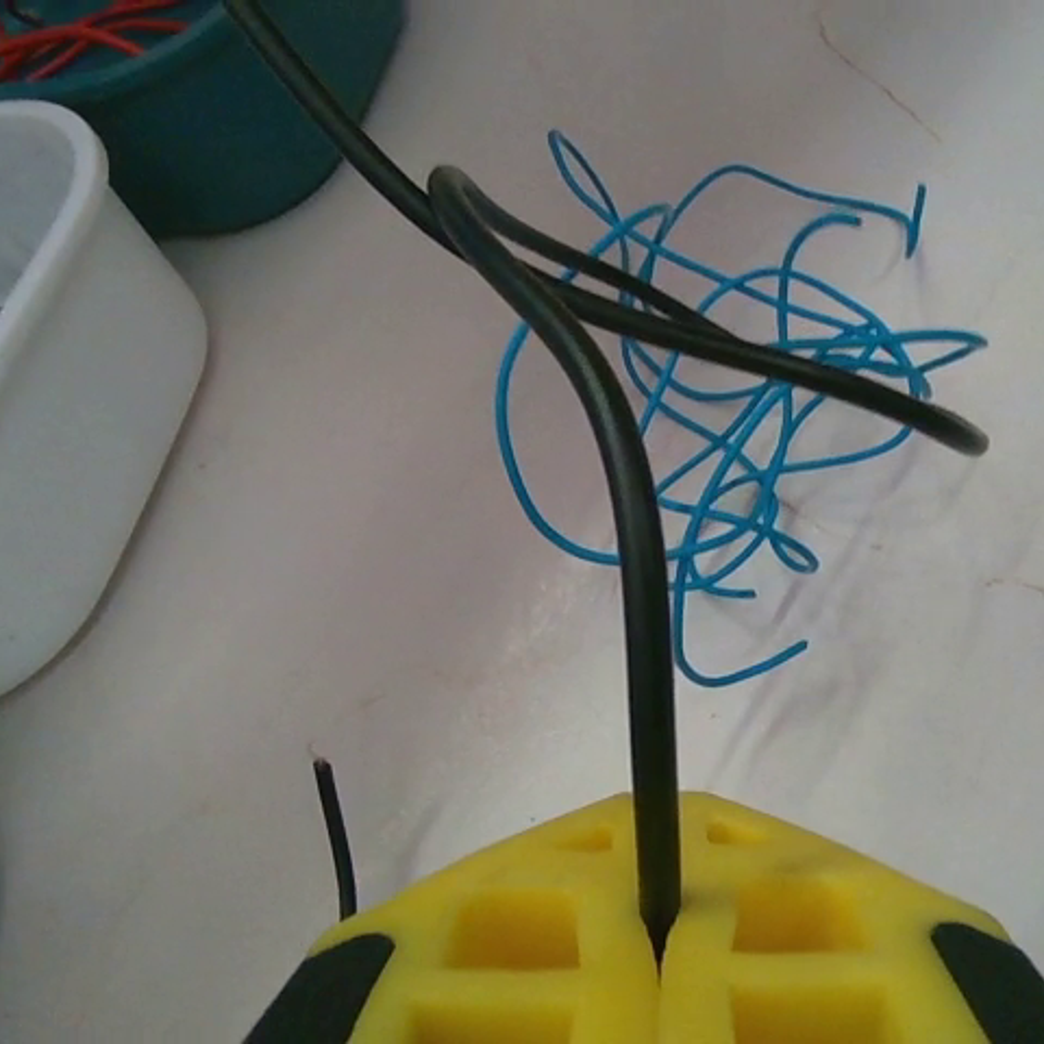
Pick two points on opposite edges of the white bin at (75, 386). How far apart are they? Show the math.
Real span ≈ 12.8 cm
Edges: (79, 118), (79, 627)
Apparent span = 627 - 118 = 509 px
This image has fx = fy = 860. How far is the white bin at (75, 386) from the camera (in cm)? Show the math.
Distance = focal length * real span / apparent span = 860 * 12.8 / 509 = 21.6 cm
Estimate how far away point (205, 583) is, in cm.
22.2
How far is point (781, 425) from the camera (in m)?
0.207
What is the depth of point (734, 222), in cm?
24.1
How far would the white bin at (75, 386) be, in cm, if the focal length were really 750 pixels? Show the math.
Distance = focal length * real span / apparent span = 750 * 12.8 / 509 = 18.9 cm
